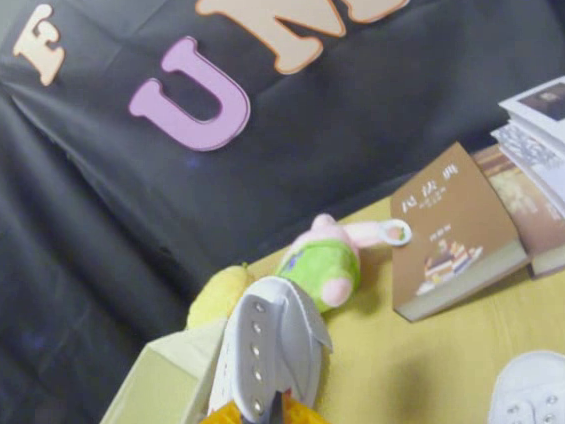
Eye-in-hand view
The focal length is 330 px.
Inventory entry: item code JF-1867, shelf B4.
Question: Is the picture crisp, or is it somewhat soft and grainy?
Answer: The picture is somewhat soft and grainy.

Question: The pale storage box at pixel column 144, row 407 is how far from the camera? A rough figure will do. Reply in plain English.
Answer: Around 34 centimetres.

Question: Give the depth of point column 98, row 230 relative to the camera. A rough figure will do. Reply in plain English.
Answer: 99 centimetres, roughly.

Question: So how far away from us is the white canvas shoe at pixel column 271, row 347 in this picture? A rough figure will do. Reply in plain English.
Answer: Estimated at 14 centimetres.

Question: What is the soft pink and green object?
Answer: A plush toy

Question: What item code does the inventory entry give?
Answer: The item code is JF-1867.

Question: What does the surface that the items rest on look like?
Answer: The items rest on a yellowish, tabletop-like surface.

